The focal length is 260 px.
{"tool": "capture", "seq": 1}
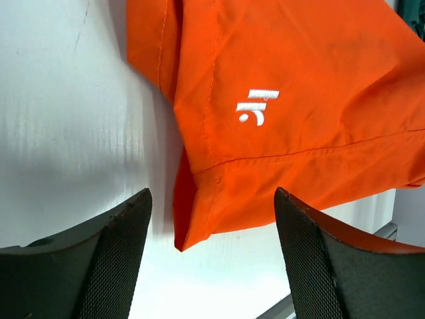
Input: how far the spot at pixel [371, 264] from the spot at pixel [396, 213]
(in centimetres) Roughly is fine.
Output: about 86 cm
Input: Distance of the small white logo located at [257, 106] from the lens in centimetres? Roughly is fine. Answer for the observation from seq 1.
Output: about 19 cm
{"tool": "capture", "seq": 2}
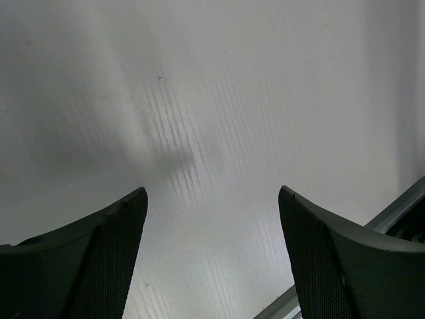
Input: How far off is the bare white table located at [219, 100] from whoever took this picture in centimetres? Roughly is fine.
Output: about 19 cm
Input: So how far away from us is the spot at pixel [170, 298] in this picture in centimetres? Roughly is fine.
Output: about 20 cm
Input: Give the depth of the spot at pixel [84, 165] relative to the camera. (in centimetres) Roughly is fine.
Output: about 15 cm
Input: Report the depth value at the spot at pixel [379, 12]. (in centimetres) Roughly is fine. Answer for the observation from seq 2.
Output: about 27 cm
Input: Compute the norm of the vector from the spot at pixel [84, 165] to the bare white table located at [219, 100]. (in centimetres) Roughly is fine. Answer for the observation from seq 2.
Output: about 10 cm
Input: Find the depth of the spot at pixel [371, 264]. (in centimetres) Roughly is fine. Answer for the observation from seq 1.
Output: about 6 cm
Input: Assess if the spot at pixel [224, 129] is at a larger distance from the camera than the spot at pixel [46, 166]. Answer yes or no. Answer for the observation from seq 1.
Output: yes
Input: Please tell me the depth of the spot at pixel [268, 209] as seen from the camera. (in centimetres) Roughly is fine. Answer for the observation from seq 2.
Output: about 23 cm
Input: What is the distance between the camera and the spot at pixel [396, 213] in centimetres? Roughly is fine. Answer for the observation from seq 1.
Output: about 75 cm
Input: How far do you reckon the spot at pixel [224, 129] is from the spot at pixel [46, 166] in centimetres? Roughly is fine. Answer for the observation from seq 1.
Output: about 11 cm
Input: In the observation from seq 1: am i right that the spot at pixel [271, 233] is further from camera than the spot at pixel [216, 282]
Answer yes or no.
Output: yes
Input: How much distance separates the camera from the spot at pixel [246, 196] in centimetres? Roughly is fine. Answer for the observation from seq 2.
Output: about 22 cm
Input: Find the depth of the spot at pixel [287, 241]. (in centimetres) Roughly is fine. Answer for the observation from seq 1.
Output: about 12 cm
